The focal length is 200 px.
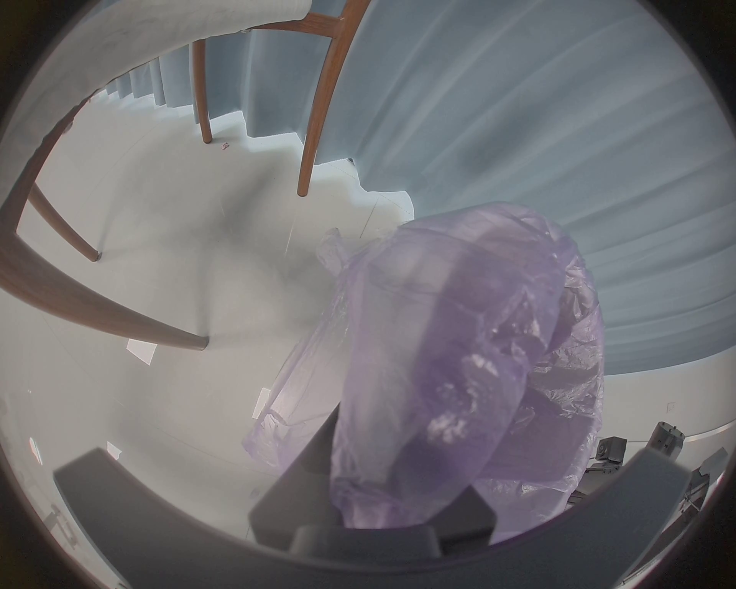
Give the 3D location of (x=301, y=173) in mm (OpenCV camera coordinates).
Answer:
(-155, -291, 413)

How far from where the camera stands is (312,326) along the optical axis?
43.4cm

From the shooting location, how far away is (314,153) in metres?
0.368

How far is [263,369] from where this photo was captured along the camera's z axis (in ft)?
1.210

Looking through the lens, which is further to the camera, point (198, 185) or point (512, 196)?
point (512, 196)

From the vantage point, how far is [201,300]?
13.37 inches

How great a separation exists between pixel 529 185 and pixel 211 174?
2.692 feet

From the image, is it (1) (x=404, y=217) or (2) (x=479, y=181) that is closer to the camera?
(2) (x=479, y=181)

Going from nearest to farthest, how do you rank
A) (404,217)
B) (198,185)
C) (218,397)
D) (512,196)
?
(218,397) → (198,185) → (512,196) → (404,217)

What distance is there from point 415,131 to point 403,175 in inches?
6.31

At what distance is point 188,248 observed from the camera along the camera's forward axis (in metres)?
0.342

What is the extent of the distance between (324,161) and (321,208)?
14.3cm

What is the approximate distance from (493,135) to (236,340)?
69.9 cm

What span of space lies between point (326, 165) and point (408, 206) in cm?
29.6

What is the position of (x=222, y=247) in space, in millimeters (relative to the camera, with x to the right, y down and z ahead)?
(-324, -106, 378)

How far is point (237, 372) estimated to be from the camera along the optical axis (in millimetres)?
345

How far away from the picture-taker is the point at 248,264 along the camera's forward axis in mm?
398

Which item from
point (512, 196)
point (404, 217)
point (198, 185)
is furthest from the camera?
point (404, 217)

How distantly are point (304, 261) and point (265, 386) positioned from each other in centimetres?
29.3

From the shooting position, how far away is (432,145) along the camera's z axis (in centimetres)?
39.1

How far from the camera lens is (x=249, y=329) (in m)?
0.374

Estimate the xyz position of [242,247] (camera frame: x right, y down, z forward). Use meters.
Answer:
(-0.282, -0.108, 0.398)

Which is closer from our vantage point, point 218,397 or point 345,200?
point 218,397
